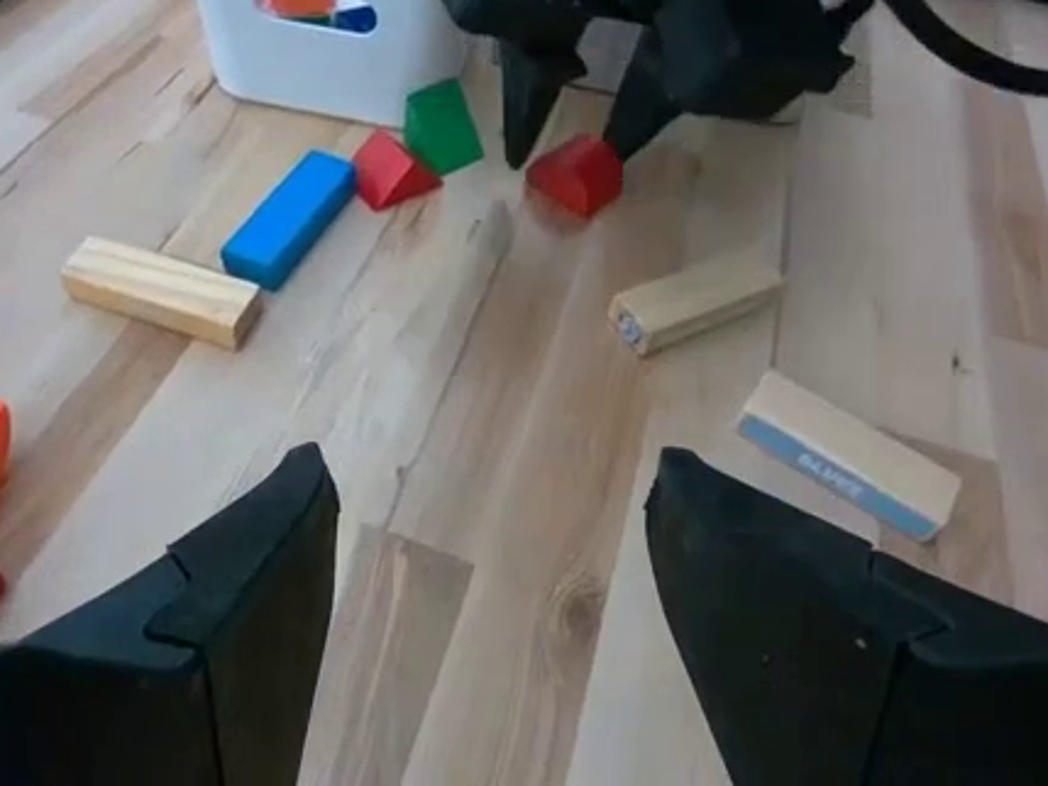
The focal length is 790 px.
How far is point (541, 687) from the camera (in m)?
0.24
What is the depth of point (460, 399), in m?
0.30
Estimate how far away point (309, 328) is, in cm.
32.0
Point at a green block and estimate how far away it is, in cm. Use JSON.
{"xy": [438, 125], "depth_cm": 38.1}
